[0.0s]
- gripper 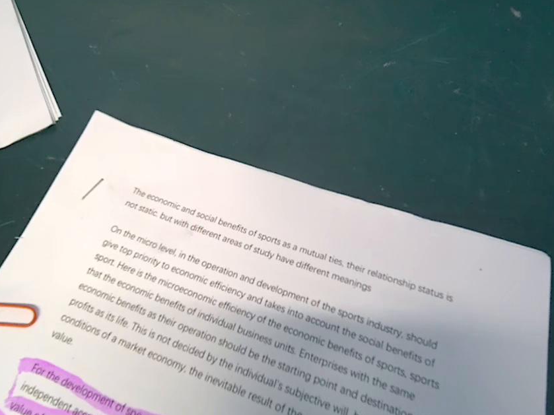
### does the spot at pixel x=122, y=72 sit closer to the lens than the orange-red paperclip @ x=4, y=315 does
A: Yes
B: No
B

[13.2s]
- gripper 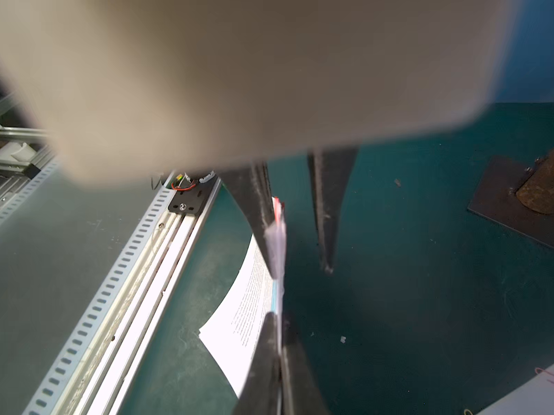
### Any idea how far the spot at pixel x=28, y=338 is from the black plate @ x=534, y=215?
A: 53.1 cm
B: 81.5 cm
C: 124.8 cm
B

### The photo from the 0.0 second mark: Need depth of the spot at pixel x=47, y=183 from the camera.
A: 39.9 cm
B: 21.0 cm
B

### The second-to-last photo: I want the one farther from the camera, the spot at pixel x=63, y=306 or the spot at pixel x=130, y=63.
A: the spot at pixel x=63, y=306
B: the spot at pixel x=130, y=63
B

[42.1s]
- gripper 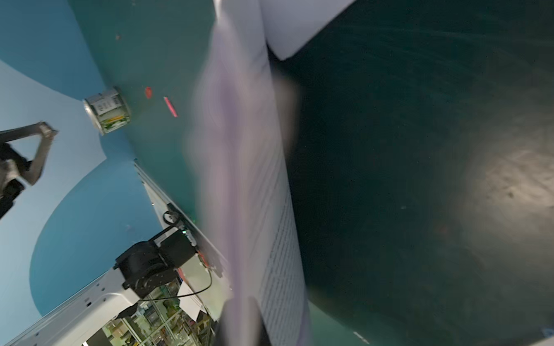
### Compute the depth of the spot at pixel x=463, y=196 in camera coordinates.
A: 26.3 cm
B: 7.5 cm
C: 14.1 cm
C

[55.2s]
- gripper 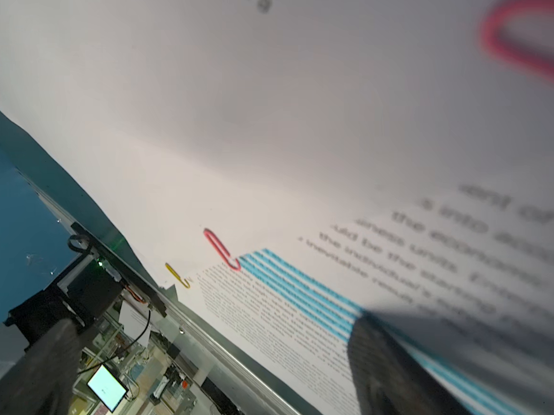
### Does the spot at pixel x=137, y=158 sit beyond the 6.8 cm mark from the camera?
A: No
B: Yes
B

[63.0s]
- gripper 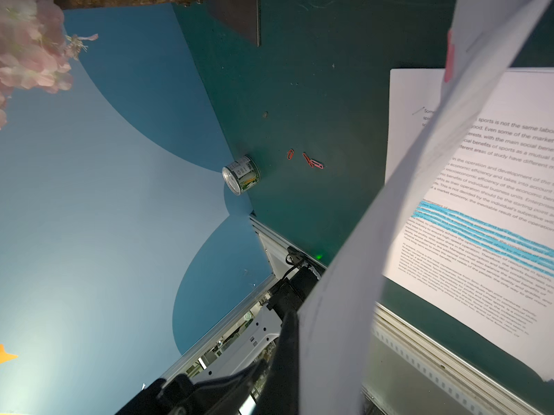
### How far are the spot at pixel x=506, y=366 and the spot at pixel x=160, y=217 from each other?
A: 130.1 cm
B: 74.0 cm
B

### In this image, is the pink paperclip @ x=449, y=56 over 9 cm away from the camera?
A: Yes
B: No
A

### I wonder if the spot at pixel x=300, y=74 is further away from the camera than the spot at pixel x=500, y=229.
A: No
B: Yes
B

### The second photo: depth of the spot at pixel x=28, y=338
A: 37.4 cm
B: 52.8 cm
A

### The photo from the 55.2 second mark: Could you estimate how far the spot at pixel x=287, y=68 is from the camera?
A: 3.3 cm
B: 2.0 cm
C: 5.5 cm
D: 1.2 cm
C

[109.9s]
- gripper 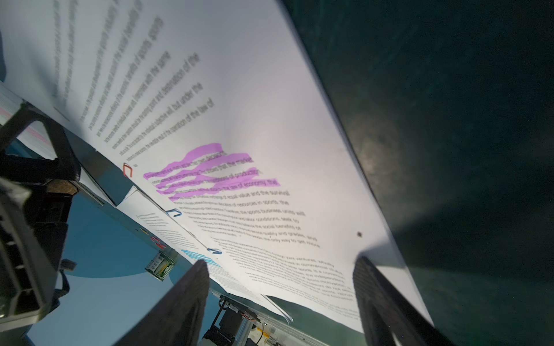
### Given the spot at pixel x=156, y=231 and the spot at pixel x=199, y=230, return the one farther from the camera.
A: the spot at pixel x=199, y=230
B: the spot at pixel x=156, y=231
B

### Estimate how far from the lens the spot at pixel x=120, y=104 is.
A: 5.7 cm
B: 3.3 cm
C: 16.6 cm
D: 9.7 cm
D

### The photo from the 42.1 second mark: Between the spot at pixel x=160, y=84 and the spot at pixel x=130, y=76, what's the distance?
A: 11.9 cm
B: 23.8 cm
A

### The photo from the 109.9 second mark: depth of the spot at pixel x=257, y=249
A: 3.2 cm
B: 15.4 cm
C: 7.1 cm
B

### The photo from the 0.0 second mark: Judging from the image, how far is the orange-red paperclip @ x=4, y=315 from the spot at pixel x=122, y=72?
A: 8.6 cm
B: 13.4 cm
B

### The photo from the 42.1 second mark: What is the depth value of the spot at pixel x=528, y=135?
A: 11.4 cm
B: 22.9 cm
A

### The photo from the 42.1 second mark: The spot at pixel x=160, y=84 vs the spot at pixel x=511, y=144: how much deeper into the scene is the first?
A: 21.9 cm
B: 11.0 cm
A

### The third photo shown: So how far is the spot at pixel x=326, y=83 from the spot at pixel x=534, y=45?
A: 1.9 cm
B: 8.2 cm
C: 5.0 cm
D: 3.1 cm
B

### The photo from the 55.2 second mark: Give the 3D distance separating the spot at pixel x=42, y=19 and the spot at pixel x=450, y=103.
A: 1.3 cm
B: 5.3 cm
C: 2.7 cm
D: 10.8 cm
D

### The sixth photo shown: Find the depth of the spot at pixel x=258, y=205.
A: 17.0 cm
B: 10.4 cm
B

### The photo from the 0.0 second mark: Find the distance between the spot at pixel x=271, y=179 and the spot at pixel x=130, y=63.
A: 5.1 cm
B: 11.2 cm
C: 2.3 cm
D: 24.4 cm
B

